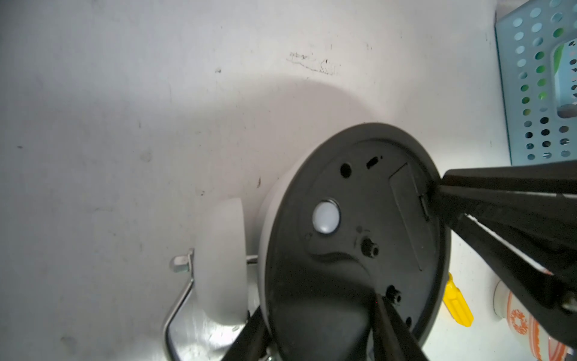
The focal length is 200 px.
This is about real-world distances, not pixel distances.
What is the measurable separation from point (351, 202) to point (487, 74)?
32.2 cm

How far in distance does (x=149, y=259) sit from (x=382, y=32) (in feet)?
0.76

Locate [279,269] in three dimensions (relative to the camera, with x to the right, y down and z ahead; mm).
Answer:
(-6, 30, 76)

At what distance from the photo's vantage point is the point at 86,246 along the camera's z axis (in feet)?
0.29

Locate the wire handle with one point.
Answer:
[174, 310]

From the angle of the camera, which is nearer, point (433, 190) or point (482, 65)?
point (433, 190)

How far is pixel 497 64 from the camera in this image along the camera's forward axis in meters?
0.28

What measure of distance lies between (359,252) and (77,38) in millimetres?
154

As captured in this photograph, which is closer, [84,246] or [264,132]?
[84,246]

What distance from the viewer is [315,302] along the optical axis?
82mm

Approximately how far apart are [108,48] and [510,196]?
0.20m

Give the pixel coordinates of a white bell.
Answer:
[222,266]

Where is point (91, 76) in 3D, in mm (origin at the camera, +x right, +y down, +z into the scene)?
(-90, -45, 89)

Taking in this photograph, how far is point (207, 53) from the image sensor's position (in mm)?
112

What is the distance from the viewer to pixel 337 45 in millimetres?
155

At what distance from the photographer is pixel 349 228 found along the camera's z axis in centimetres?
9.5

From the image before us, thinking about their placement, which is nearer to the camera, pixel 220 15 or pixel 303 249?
pixel 303 249

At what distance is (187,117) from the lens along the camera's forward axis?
0.11 meters

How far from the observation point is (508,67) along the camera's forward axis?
266 millimetres
